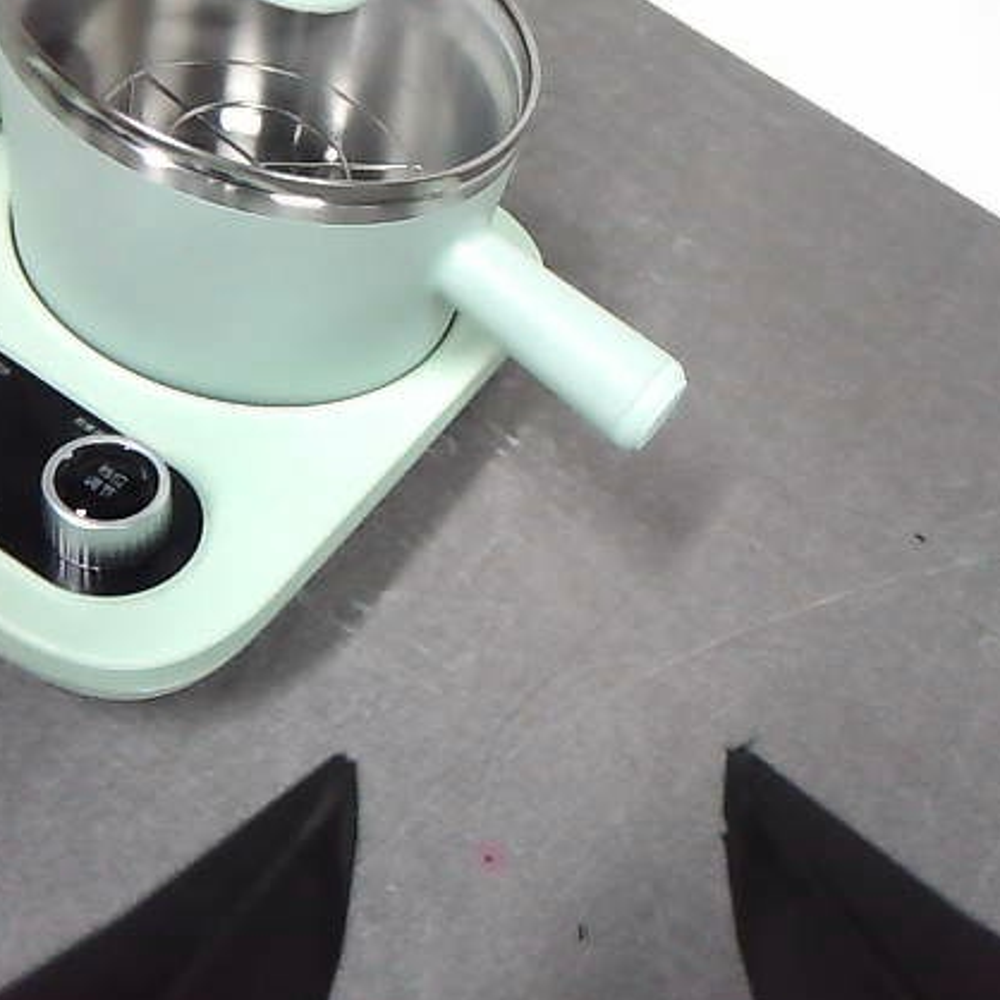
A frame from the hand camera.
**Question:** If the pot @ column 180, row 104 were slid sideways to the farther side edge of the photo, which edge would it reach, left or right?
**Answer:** right

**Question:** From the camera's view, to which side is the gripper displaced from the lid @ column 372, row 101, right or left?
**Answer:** right

